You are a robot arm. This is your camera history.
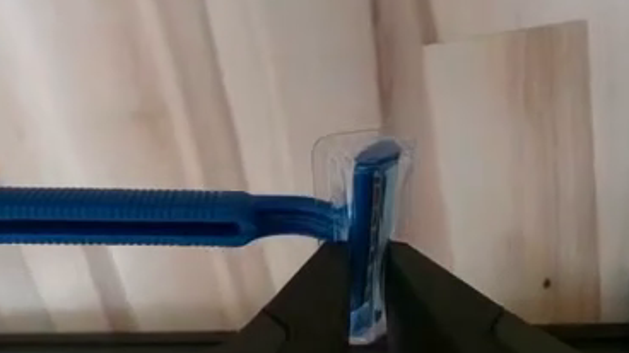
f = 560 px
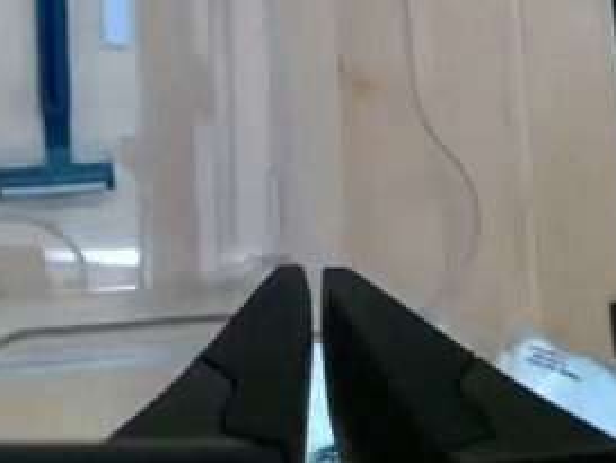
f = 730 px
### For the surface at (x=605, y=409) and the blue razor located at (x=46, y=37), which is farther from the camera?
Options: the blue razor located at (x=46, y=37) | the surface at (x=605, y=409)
the surface at (x=605, y=409)

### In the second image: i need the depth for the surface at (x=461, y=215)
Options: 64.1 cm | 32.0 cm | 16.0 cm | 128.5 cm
32.0 cm

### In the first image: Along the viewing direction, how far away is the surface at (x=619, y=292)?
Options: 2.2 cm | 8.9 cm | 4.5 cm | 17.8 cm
17.8 cm

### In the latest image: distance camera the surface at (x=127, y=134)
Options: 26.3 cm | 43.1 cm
26.3 cm

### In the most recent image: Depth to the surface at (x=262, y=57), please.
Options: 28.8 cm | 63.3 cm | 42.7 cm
28.8 cm

